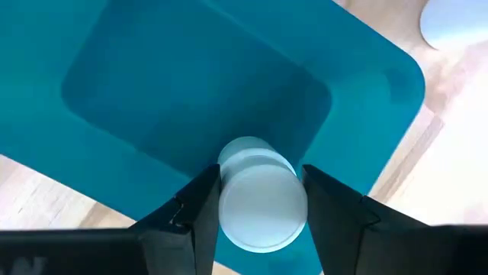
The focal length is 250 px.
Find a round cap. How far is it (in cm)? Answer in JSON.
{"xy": [263, 197], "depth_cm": 9.5}
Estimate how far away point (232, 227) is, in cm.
9.4
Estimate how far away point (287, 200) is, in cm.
9.5
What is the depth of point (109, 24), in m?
0.159
